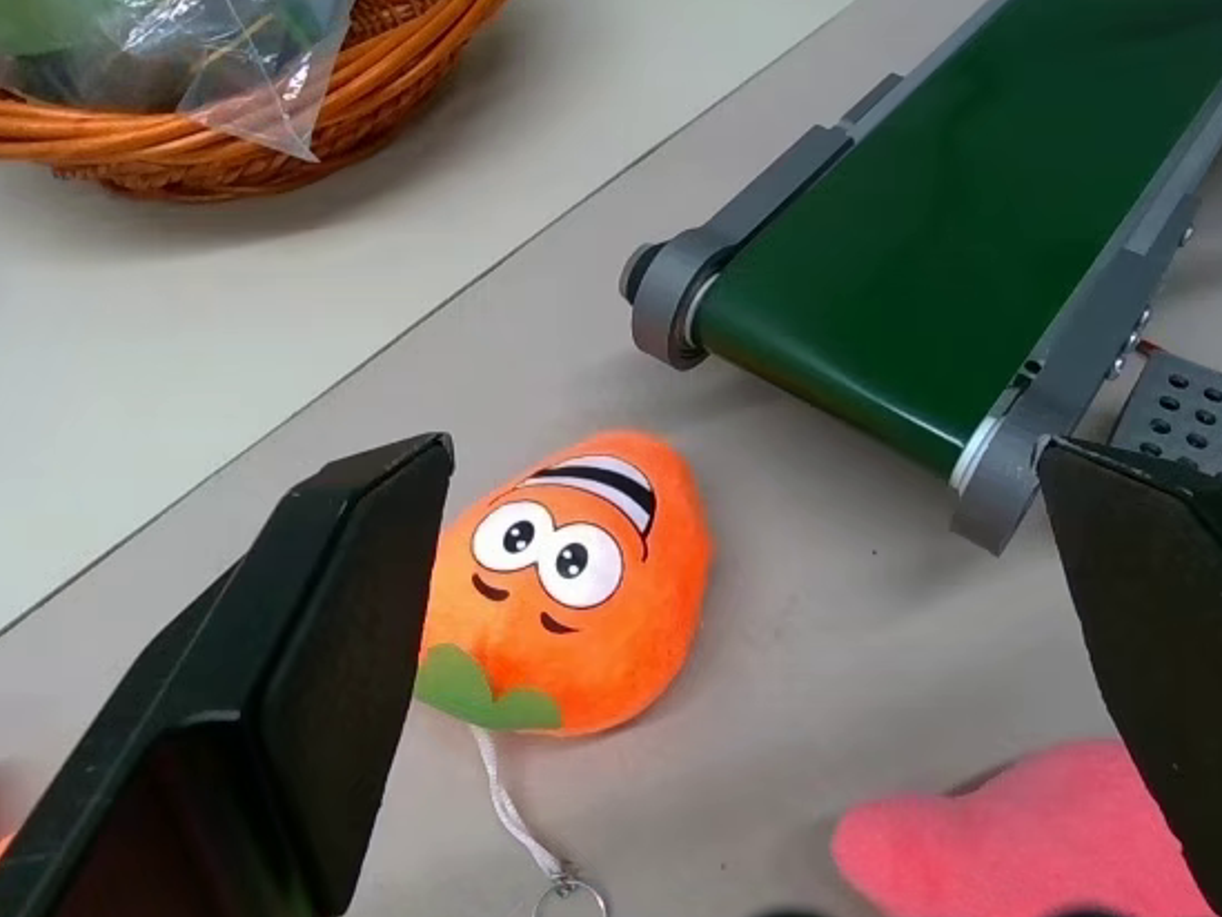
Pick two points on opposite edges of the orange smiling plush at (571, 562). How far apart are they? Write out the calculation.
Actual span ~ 7.7 cm
Edge pixels: (546, 730), (590, 440)
Span in pixels = sqrt((590 - 546)**2 + (730 - 440)**2) = 293 px
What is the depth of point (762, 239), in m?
0.245
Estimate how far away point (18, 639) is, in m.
0.252
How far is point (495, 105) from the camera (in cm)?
40.9
